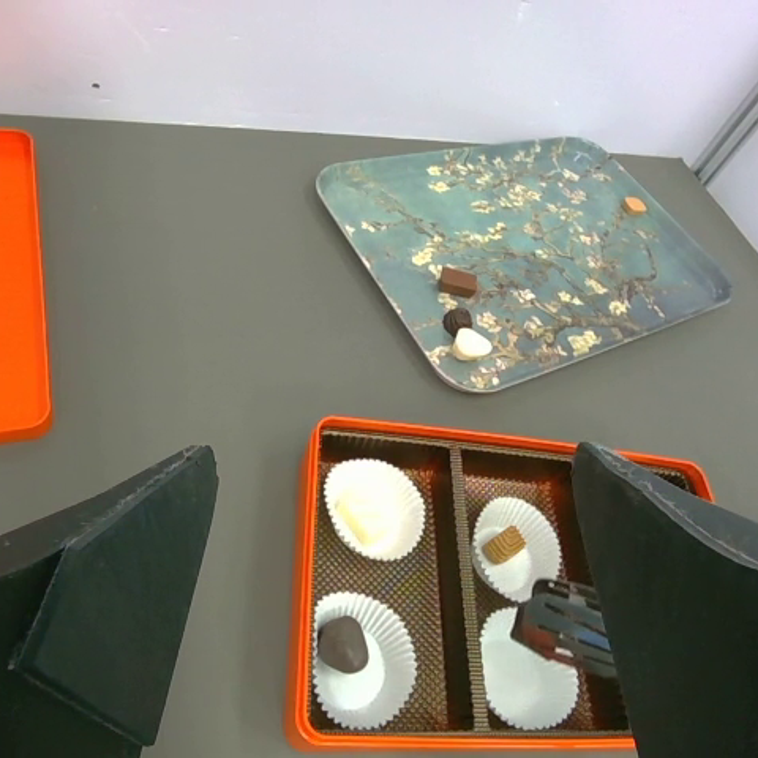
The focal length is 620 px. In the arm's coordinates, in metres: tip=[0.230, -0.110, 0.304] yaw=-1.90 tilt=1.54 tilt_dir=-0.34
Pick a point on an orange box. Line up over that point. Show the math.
Orange box: at (305, 600)
Going straight down, the gripper lands at: (263, 695)
Error right in the picture ≈ 0.015 m
Error up in the picture ≈ 0.044 m
Picture right, in the arm's axes = (cos(yaw), sin(yaw)) = (cos(-1.90), sin(-1.90)) = (-0.323, -0.946)
Picture up, in the arm's axes = (-sin(yaw), cos(yaw)) = (0.946, -0.323)
Move = error right × picture right + error up × picture up = 0.015 × (-0.323, -0.946) + 0.044 × (0.946, -0.323) = (0.037, -0.028) m
New position = tip + move = (0.230, -0.110) + (0.037, -0.028) = (0.267, -0.138) m
Distance to move = √(0.037² + (-0.028)²) = 0.046 m
Already lined up (within 0.02 m)? 0.046 ≥ 0.02, so no
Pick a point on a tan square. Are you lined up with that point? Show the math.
Tan square: at (504, 544)
Going straight down, the gripper lands at: (263, 695)
Error right in the picture ≈ 0.156 m
Error up in the picture ≈ 0.105 m
Picture right, in the arm's axes = (cos(yaw), sin(yaw)) = (cos(-1.90), sin(-1.90)) = (-0.323, -0.946)
Picture up, in the arm's axes = (-sin(yaw), cos(yaw)) = (0.946, -0.323)
Move = error right × picture right + error up × picture up = 0.156 × (-0.323, -0.946) + 0.105 × (0.946, -0.323) = (0.049, -0.181) m
New position = tip + move = (0.230, -0.110) + (0.049, -0.181) = (0.279, -0.291) m
Distance to move = √(0.049² + (-0.181)²) = 0.188 m
Lined up (within 0.02 m)? 0.188 ≥ 0.02, so no
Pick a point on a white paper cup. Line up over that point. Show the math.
White paper cup: at (523, 686)
Going straight down, the gripper lands at: (263, 695)
Error right in the picture ≈ 0.163 m
Error up in the picture ≈ 0.012 m
Picture right, in the arm's axes = (cos(yaw), sin(yaw)) = (cos(-1.90), sin(-1.90)) = (-0.323, -0.946)
Picture up, in the arm's axes = (-sin(yaw), cos(yaw)) = (0.946, -0.323)
Move = error right × picture right + error up × picture up = 0.163 × (-0.323, -0.946) + 0.012 × (0.946, -0.323) = (-0.041, -0.158) m
New position = tip + move = (0.230, -0.110) + (-0.041, -0.158) = (0.189, -0.268) m
Distance to move = √((-0.041)² + (-0.158)²) = 0.163 m
Already lined up (within 0.02 m)? 0.163 ≥ 0.02, so no
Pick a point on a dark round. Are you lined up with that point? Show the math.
Dark round: at (457, 319)
Going straight down, the gripper lands at: (263, 695)
Error right in the picture ≈ 0.133 m
Error up in the picture ≈ 0.322 m
Picture right, in the arm's axes = (cos(yaw), sin(yaw)) = (cos(-1.90), sin(-1.90)) = (-0.323, -0.946)
Picture up, in the arm's axes = (-sin(yaw), cos(yaw)) = (0.946, -0.323)
Move = error right × picture right + error up × picture up = 0.133 × (-0.323, -0.946) + 0.322 × (0.946, -0.323) = (0.262, -0.230) m
New position = tip + move = (0.230, -0.110) + (0.262, -0.230) = (0.492, -0.340) m
Distance to move = √(0.262² + (-0.230)²) = 0.349 m
Lined up (within 0.02 m)? 0.349 ≥ 0.02, so no
